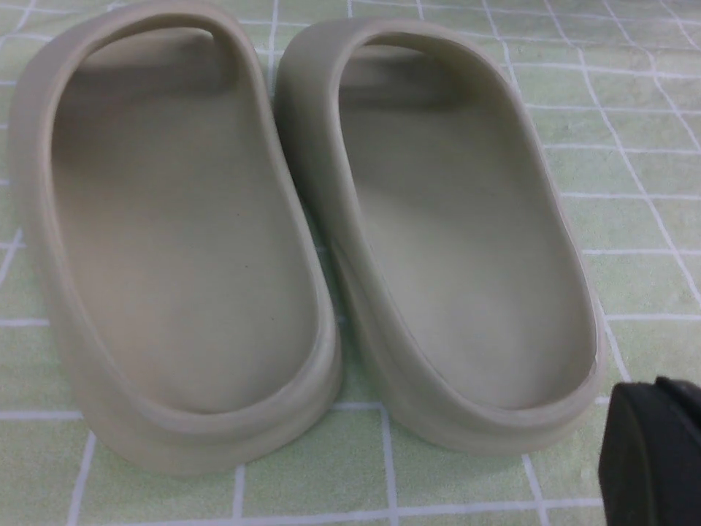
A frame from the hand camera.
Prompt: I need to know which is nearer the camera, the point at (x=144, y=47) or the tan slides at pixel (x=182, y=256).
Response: the tan slides at pixel (x=182, y=256)

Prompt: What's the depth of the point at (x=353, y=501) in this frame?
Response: about 0.207 m

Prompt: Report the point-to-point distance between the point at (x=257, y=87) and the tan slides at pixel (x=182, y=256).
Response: about 0.076 m

